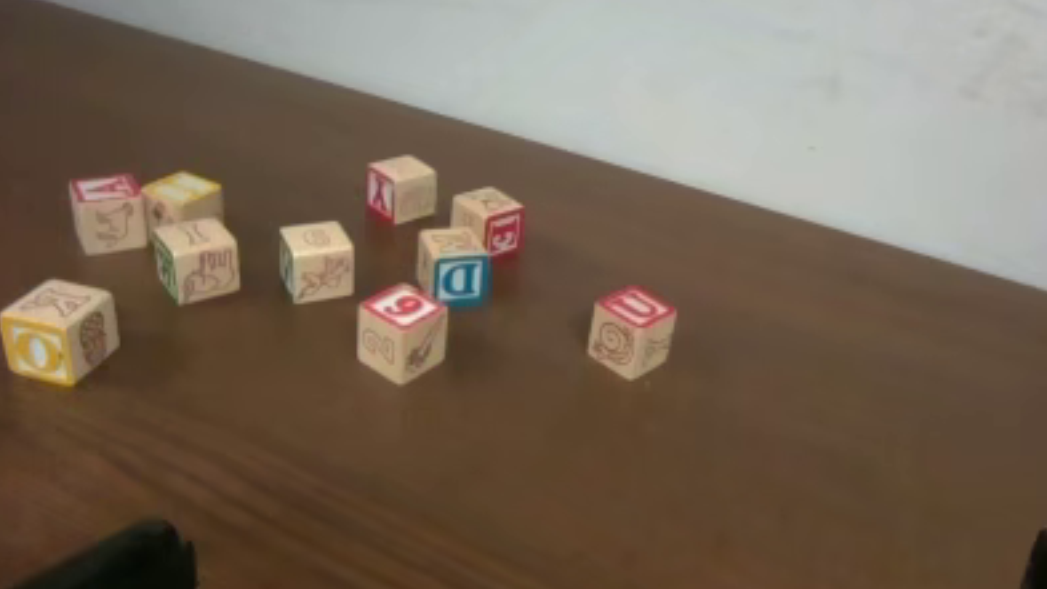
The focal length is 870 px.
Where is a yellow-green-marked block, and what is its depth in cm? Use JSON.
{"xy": [315, 259], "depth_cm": 43.2}
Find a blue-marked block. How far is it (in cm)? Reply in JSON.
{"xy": [454, 267], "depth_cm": 44.9}
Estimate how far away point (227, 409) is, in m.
0.363
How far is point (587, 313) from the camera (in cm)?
47.4
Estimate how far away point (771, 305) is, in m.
0.515
